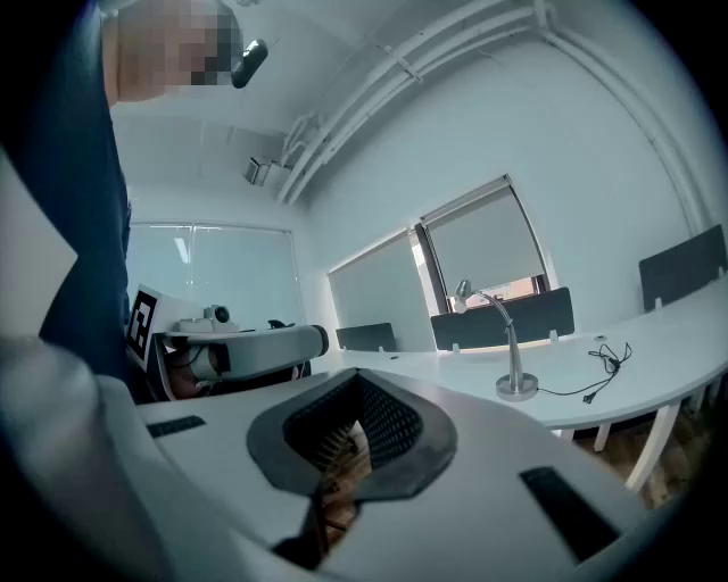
### I want to know how far the spot at (377, 230) is from the camera. Give it in feet. Roughly is fine.
Looks like 5 feet.

### Guess how far the spot at (479, 366) is from the lens. Give it in feet. Roughly is fine.
Looks like 2 feet.

### The spot at (291, 180) is how far from the camera? Give it in feet. Roughly is fine.
6 feet, roughly.

### how far away is the spot at (370, 163) from the camera in this shot
Give it in feet. Roughly is fine.
5 feet or so.

### Tell me the distance from the viewpoint to the spot at (421, 215). Give it in feet. Roughly is fine.
Roughly 4 feet from the viewpoint.

### Compute the depth of the spot at (211, 225) in camera coordinates. Give it in feet. Roughly is fine.
I'd say 5 feet.

### What's the range from the camera to the spot at (391, 282)? Give it in feet. Roughly is fine.
I'd say 5 feet.

### Calculate the distance from the lamp at (512, 348) to the spot at (370, 163). Give it in feet. Roughly is fine.
Around 6 feet, point to point.

